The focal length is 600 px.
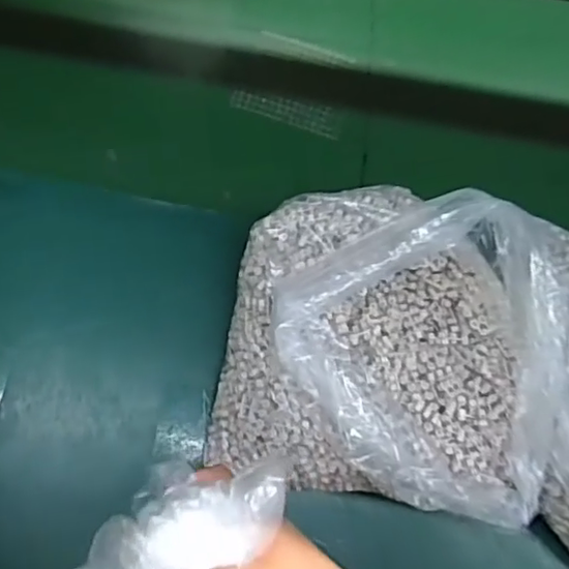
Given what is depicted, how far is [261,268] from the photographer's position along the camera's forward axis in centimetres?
53.4

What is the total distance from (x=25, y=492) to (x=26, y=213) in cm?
26.9

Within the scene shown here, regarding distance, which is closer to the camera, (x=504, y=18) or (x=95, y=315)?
(x=95, y=315)

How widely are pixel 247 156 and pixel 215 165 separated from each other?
3.8cm

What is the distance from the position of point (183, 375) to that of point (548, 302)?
0.315 m

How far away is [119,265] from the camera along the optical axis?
60.9 cm

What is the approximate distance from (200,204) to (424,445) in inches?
11.94

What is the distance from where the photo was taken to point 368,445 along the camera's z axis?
1.659 ft

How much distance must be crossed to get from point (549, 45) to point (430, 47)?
22.6cm

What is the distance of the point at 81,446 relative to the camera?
1.813ft

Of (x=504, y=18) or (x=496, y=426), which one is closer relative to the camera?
(x=496, y=426)

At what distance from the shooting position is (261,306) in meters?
0.529

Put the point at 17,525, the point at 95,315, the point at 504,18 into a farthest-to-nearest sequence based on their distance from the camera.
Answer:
the point at 504,18
the point at 95,315
the point at 17,525

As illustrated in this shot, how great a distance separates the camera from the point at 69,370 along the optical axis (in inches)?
22.23

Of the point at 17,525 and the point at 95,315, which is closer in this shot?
the point at 17,525

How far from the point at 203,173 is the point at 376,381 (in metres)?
0.269

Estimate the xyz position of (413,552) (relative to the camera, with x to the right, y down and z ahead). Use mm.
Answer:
(99, 230, 620)

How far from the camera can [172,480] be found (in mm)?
375

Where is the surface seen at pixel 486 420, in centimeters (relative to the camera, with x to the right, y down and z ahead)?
(15.2, 10.4, 57.0)

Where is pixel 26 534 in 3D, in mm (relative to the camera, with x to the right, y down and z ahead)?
(-230, 217, 524)

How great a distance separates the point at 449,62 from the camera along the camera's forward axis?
4.698ft

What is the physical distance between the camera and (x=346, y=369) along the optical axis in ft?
1.789

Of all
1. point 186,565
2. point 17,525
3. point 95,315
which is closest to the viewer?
point 186,565
